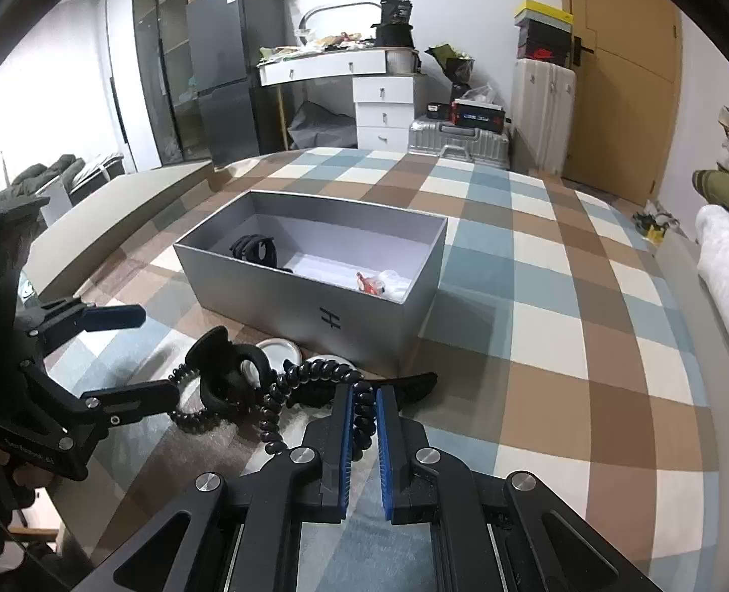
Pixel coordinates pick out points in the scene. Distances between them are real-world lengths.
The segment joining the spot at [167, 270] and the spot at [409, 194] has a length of thirty-one centimetres.
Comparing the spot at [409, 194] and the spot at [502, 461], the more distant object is the spot at [409, 194].
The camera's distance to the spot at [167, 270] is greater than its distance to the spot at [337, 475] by twenty-two centimetres.
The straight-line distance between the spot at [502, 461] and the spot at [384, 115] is one hundred seventy-four centimetres.
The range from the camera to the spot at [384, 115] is one hundred fifty centimetres.
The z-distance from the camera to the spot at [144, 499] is twelve centimetres.
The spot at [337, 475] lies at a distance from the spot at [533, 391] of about fifteen centimetres.
